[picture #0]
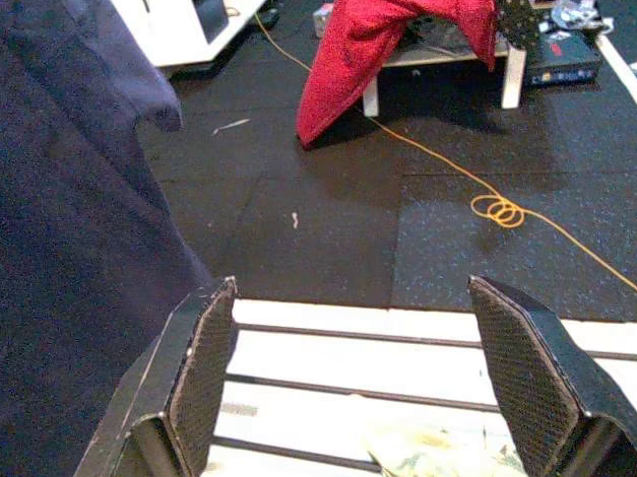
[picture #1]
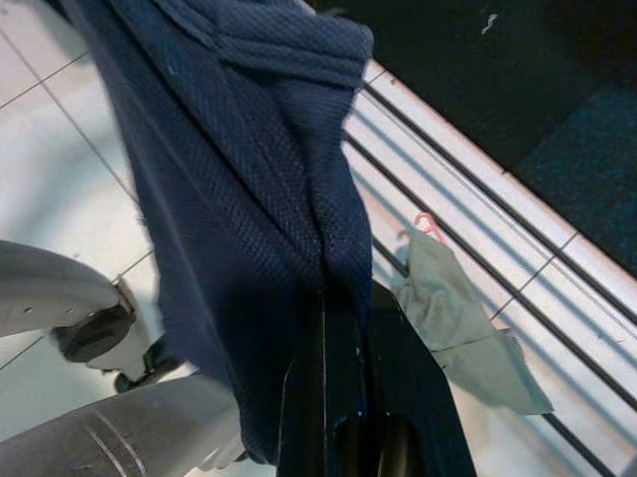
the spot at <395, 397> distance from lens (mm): 65
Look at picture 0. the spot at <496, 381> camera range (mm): 97
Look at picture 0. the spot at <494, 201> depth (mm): 989
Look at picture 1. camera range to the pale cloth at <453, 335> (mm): 645
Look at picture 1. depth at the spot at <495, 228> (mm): 786
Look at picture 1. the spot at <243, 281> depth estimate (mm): 98
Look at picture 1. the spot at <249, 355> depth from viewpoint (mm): 112
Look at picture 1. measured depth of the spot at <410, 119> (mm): 866
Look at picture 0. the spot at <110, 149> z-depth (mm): 294
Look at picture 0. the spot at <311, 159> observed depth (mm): 1241
